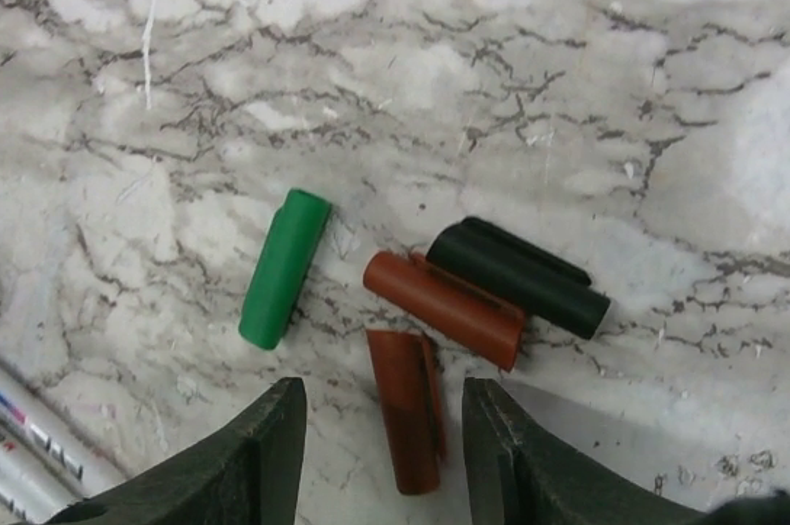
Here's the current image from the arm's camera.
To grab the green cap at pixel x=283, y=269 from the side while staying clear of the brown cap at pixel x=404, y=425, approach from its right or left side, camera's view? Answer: left
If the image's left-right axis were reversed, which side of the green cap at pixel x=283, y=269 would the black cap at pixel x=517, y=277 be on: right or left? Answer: left
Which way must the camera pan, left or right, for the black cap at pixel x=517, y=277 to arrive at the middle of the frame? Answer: right
